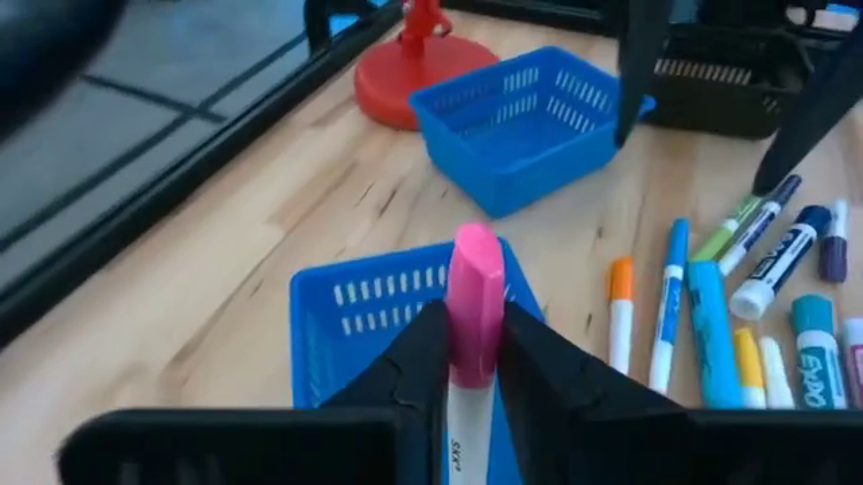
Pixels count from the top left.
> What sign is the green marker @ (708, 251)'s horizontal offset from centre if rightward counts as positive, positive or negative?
positive
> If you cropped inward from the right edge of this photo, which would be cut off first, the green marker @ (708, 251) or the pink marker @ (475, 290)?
the green marker
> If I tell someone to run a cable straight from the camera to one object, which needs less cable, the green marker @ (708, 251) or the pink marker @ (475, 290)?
the pink marker
